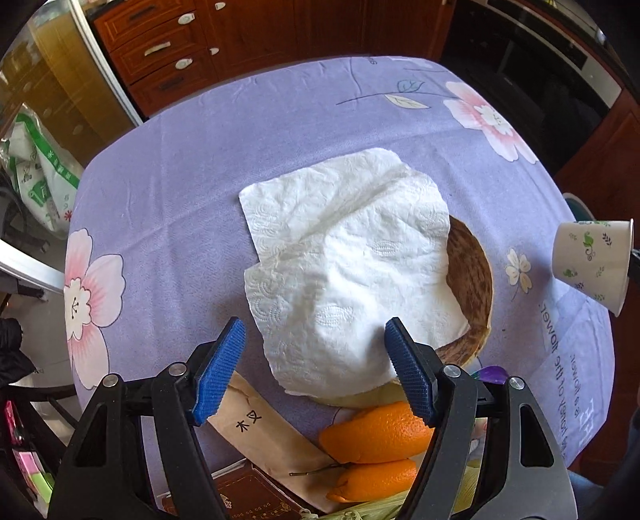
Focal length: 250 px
Camera distance of point 463,187?
Answer: Looking through the camera, point 463,187 is about 181 mm away.
Of point 507,150 and point 110,237, which has the smaller depth?
Answer: Of point 507,150 and point 110,237, the camera is closer to point 110,237.
Depth reading at point 296,435?
Answer: In this image, the depth of point 296,435 is roughly 121 mm.
Could you estimate how far point 509,173 is from the camera?
Answer: In this image, the depth of point 509,173 is roughly 190 mm.
Is the camera closer to point 187,247 than to point 429,103? Reply YES or NO.
Answer: YES
Can you measure point 187,247 to point 429,103?
Answer: distance from point 187,247 to point 429,103 is roughly 297 mm
